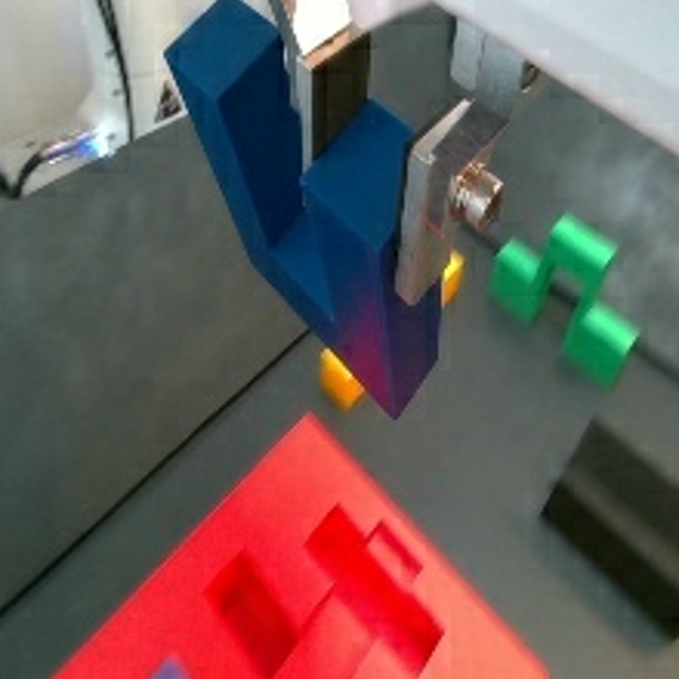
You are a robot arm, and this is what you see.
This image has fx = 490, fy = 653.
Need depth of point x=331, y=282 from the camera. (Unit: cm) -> 16.8
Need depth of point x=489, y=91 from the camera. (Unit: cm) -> 10.1
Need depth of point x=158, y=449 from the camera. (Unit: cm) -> 44.2
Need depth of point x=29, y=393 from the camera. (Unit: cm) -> 38.4
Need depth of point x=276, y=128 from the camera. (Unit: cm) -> 18.5
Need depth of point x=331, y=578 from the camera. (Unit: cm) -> 34.7
